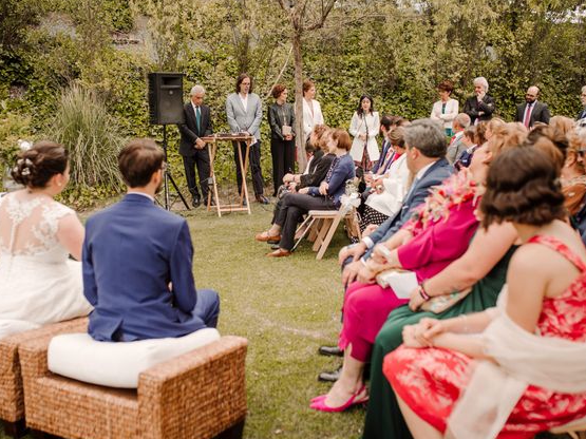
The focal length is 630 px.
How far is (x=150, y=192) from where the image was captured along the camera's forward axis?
2811 millimetres

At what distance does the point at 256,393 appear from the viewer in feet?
11.5

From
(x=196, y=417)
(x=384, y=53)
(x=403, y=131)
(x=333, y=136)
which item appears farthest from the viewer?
(x=384, y=53)

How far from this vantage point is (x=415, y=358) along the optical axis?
2.38 m

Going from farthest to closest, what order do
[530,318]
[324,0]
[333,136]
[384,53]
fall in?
[384,53] → [324,0] → [333,136] → [530,318]

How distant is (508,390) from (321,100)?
40.4 ft

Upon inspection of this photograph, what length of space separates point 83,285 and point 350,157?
430 cm

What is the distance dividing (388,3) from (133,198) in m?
9.44

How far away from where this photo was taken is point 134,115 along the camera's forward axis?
12.8 meters

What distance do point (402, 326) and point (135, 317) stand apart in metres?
1.16

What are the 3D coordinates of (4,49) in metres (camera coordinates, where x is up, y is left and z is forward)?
(3.47, 5.87, 12.67)

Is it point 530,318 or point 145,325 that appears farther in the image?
point 145,325

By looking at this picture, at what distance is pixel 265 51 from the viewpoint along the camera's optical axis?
12.8 m

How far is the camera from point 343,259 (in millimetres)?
4093

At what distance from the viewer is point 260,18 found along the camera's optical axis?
1057 cm

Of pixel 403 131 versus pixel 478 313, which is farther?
pixel 403 131

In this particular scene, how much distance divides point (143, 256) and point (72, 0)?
1115cm

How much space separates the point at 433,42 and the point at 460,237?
11.1 meters

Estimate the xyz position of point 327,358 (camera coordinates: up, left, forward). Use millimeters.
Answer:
(-875, -219, 3988)

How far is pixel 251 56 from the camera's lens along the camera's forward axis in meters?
12.9

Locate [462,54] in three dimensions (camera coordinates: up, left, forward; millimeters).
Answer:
(3681, -3785, 14051)

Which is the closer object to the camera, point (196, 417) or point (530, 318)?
point (530, 318)

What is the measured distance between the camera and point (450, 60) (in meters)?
14.1
